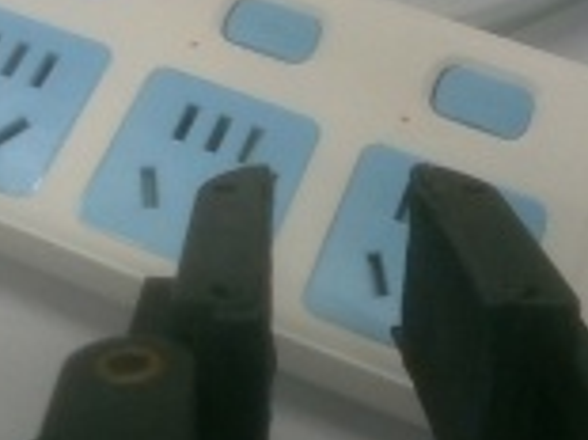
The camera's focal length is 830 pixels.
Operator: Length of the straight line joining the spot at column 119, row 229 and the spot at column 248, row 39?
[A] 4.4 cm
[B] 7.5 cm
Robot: A
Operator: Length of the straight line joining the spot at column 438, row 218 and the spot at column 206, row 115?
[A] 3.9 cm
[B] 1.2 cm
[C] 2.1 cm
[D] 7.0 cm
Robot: D
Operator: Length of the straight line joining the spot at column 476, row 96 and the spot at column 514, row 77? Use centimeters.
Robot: 0.9 cm
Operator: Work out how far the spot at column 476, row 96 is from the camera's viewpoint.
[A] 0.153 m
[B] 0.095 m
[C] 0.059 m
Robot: A
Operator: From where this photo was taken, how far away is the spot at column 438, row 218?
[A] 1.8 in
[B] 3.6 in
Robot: B
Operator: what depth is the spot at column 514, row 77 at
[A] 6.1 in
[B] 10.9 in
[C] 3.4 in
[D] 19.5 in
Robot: A
